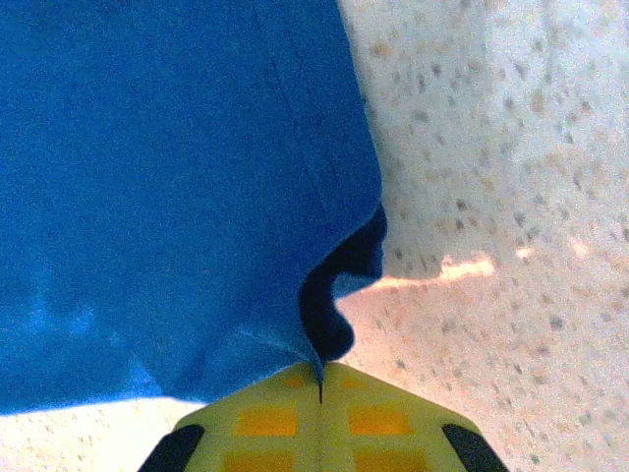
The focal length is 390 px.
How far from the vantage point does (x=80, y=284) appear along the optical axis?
0.463ft

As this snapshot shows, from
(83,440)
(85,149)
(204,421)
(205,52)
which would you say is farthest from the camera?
(83,440)

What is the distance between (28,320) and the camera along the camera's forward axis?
155 millimetres

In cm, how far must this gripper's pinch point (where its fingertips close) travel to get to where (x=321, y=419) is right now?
2.9

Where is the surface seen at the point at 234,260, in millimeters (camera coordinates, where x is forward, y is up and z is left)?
(121, -6, 26)

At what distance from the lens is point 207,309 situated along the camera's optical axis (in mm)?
133

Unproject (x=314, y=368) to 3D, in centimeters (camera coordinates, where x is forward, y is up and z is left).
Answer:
(8.6, -2.9, 0.0)

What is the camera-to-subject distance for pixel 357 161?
97 mm

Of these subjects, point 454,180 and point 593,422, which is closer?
point 454,180

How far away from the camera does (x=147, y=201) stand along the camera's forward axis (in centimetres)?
11.8

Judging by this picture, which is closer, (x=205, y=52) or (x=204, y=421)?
(x=204, y=421)

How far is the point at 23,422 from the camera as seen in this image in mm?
196

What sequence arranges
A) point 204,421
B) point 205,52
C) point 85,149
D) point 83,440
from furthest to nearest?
point 83,440 > point 85,149 > point 205,52 > point 204,421

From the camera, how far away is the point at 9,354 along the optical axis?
16.7 cm

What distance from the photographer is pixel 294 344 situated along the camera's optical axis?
4.66 inches

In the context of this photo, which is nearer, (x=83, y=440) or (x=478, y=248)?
(x=478, y=248)

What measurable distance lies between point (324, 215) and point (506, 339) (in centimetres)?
6.4

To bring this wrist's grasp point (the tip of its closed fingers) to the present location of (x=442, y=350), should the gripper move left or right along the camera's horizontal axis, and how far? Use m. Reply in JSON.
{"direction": "right", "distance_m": 0.037}

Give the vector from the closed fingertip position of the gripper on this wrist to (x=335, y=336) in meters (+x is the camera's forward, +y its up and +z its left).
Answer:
(0.028, 0.004, -0.005)

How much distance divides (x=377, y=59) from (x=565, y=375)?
0.10m

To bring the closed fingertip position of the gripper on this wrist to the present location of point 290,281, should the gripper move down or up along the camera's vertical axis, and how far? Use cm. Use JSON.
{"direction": "up", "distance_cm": 2.2}

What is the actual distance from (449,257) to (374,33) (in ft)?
0.19

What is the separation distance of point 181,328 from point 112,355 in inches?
1.58

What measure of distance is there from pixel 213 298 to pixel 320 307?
0.04 metres

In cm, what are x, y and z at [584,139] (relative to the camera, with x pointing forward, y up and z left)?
(8.4, 2.2, -5.9)

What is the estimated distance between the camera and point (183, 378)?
15.2 centimetres
